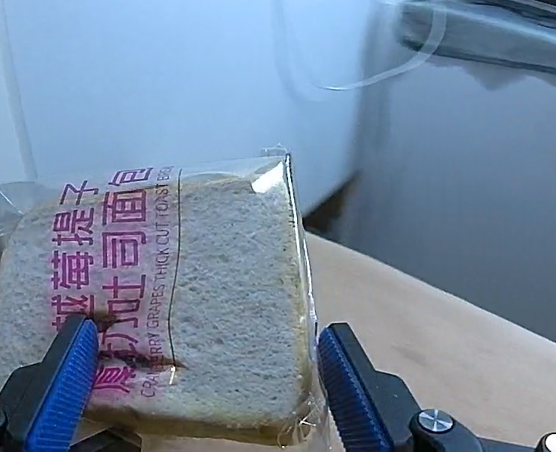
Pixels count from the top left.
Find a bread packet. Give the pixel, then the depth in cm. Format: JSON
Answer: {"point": [171, 315], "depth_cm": 11.5}
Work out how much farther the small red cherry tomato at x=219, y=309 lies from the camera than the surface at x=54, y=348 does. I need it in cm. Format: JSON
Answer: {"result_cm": null}
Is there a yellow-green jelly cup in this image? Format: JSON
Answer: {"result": false}
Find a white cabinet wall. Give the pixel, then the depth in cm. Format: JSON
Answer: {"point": [163, 2], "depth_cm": 35.6}
